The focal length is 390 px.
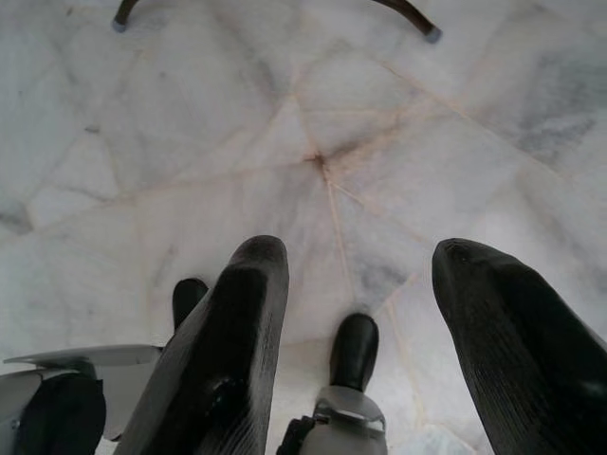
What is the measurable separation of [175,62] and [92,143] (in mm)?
238

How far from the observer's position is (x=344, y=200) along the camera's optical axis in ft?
2.28

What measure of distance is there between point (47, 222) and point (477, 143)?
83.4 cm

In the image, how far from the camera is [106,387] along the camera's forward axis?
35.0 centimetres

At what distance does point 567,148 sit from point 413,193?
0.27 m

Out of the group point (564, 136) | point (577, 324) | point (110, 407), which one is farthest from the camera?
point (564, 136)

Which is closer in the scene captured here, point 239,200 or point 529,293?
point 529,293

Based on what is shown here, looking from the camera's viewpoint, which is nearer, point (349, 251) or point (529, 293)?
point (529, 293)

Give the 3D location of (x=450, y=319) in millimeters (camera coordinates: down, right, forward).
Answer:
(24, 37, 95)

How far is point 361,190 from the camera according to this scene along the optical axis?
27.33 inches

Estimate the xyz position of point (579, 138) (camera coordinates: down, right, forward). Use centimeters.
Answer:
(-14.5, 47.7, 66.1)

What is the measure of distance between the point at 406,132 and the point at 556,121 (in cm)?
25.7

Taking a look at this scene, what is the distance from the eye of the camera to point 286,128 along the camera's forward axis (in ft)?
2.39

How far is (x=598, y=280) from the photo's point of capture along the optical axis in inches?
24.68

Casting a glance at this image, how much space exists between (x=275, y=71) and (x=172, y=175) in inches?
11.21

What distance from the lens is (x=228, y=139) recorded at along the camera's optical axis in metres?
0.74

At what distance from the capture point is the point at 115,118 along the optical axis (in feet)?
2.58

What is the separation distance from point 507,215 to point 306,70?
1.481ft

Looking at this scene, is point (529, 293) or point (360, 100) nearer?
point (529, 293)

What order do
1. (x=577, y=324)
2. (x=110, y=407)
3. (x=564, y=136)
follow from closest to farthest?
(x=577, y=324)
(x=110, y=407)
(x=564, y=136)

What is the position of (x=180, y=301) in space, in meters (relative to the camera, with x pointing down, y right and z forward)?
(0.138, -0.213, 0.673)

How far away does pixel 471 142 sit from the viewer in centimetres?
68.3

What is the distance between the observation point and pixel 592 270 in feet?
2.07
